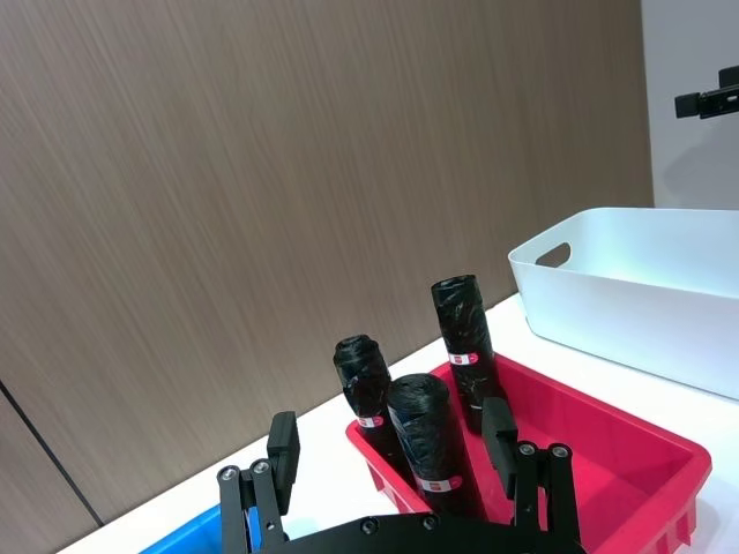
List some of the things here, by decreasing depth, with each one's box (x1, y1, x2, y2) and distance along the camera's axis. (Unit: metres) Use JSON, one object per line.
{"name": "black plastic bag roll", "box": [431, 275, 506, 434], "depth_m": 0.427}
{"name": "white plastic bin", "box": [509, 208, 739, 399], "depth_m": 0.425}
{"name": "black plastic bag roll", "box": [334, 335, 412, 482], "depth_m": 0.381}
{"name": "red plastic basket", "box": [346, 355, 711, 554], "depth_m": 0.356}
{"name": "black plastic bag roll", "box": [388, 374, 485, 518], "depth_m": 0.291}

